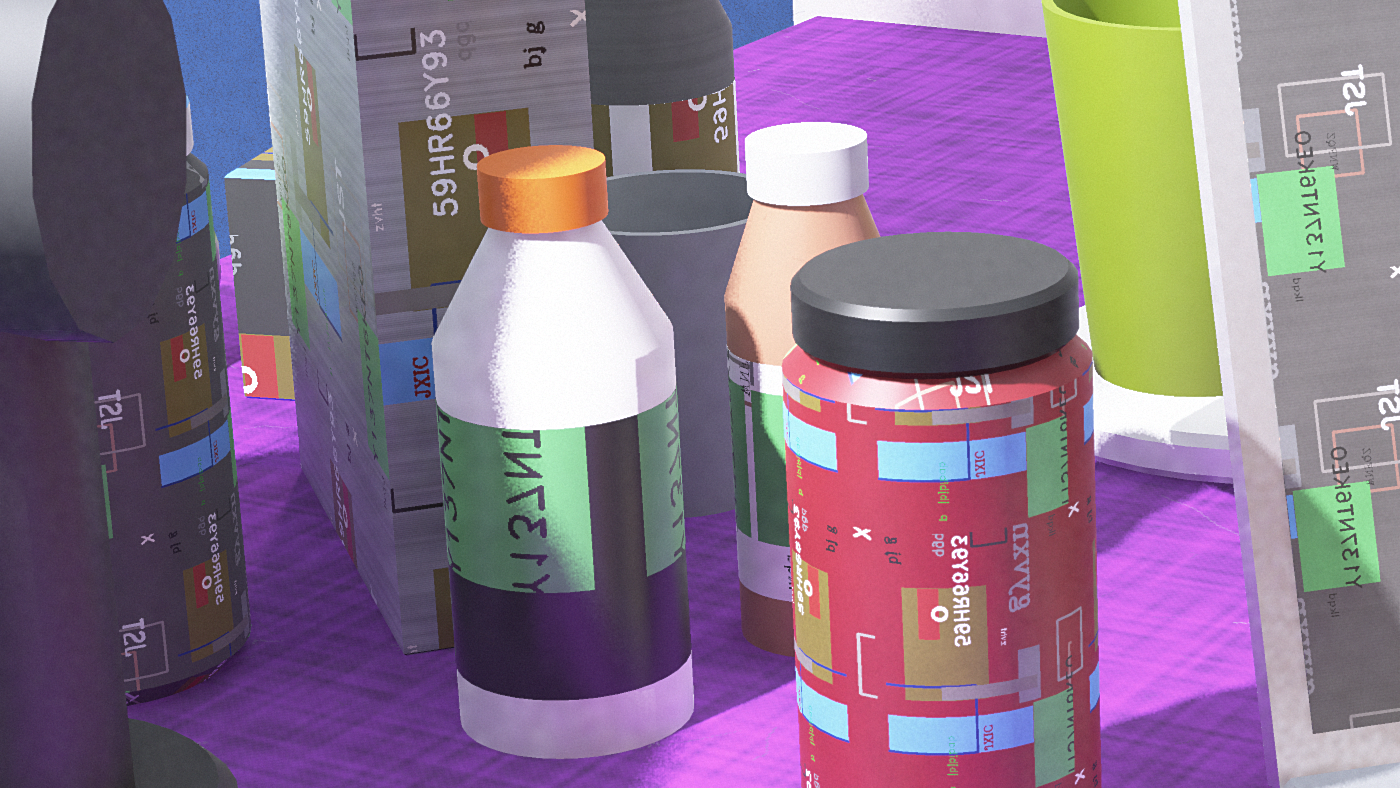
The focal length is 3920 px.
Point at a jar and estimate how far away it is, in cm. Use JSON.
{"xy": [942, 516], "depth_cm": 80.9}
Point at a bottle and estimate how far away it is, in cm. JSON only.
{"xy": [561, 474], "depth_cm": 90.8}
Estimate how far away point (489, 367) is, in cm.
90.4
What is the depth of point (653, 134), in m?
1.14
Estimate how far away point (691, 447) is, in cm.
107.5
